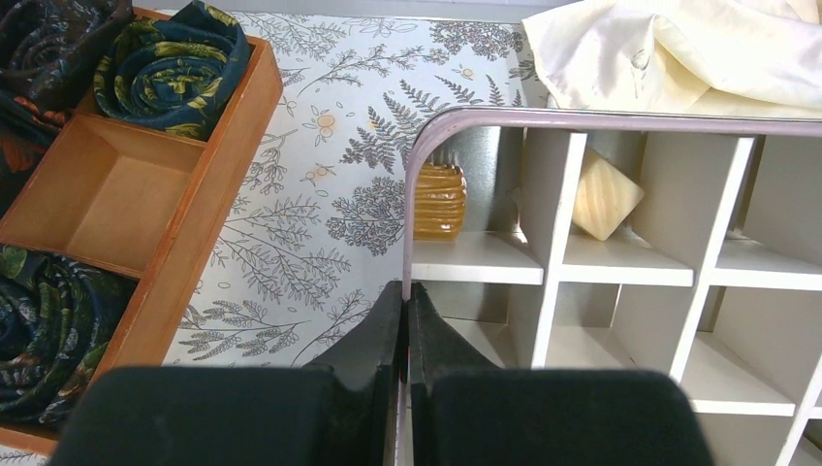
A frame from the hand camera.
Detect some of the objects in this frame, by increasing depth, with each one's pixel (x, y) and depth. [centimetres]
1. white compartment organizer: [713, 283]; 12.5 cm
2. brown ribbed object: [440, 192]; 14.2 cm
3. beige wooden block: [605, 196]; 14.5 cm
4. rolled dark floral cloth: [59, 316]; 19.6 cm
5. rolled dark floral cloth: [27, 131]; 23.3 cm
6. rolled dark floral cloth: [50, 50]; 26.4 cm
7. rolled dark floral cloth: [178, 75]; 27.8 cm
8. wooden compartment box: [150, 207]; 28.0 cm
9. cream cloth: [726, 57]; 31.2 cm

